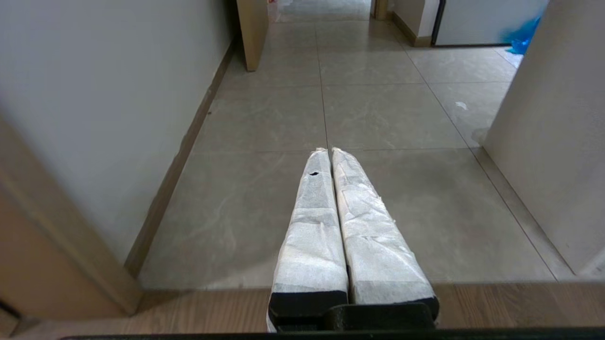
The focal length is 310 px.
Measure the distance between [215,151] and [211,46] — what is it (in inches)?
29.14

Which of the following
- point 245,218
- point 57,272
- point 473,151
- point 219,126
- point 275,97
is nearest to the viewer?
point 57,272

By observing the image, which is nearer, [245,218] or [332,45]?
[245,218]

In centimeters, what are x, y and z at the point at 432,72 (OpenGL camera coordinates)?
(78.2, 62.0, -185.8)

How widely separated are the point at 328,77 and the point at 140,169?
4.062ft

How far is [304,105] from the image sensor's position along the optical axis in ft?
5.262

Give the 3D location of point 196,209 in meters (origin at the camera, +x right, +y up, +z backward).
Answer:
(-0.374, -0.121, -1.082)

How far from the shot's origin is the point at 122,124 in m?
0.852

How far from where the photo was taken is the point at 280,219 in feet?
3.417

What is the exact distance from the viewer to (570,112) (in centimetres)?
86.7

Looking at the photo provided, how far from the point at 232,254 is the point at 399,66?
5.223 ft

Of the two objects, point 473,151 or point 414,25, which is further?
point 414,25

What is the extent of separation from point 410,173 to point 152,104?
0.963 meters

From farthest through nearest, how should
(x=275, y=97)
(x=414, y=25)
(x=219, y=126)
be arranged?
(x=414, y=25)
(x=275, y=97)
(x=219, y=126)

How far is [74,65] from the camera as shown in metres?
0.673

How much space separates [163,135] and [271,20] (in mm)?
2057

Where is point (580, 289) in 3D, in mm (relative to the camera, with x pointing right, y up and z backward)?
(758, -313, -841)

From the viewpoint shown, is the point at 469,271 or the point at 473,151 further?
the point at 473,151

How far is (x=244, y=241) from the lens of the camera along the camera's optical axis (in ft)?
3.211

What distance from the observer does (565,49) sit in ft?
2.881

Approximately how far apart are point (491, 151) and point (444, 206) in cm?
38.2

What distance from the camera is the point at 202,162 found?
4.183 feet

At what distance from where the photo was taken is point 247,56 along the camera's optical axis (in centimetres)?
186.7
